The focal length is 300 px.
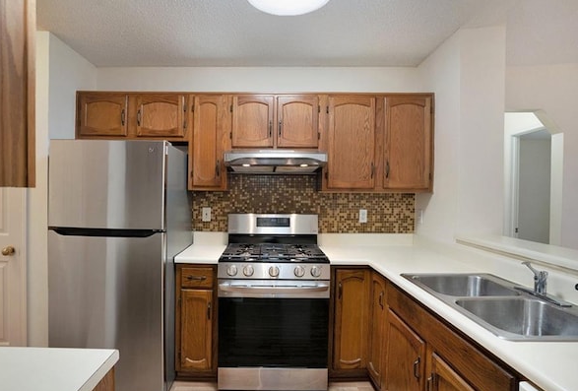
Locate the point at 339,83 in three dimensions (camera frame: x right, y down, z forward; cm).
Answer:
(44, -100, 268)

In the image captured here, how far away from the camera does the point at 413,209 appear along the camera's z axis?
9.19 feet

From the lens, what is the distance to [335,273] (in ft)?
7.19

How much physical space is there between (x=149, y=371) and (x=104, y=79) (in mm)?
2399

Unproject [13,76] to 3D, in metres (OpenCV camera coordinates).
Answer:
(-0.44, -0.19, 0.47)

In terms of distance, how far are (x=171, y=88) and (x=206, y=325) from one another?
78.4 inches

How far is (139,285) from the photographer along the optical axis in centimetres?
196

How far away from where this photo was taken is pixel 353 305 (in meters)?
2.20

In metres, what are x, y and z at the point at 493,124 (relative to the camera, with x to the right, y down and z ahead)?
(1.40, -0.49, 2.12)

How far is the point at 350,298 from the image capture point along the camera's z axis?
2196 millimetres

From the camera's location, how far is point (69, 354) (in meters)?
0.80

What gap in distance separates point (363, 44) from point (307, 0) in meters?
1.02

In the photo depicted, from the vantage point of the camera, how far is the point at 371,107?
2501 mm

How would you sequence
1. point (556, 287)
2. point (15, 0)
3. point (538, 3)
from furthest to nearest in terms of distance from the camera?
1. point (538, 3)
2. point (556, 287)
3. point (15, 0)

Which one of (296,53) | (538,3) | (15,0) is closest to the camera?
(15,0)

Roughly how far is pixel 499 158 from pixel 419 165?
0.53 metres

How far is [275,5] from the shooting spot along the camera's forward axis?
1405mm

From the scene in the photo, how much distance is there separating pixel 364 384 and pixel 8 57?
2591 millimetres

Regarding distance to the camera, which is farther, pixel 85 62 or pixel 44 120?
pixel 85 62

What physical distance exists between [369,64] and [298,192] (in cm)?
127

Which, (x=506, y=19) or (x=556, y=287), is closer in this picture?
(x=556, y=287)

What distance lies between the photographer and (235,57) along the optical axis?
2467 mm
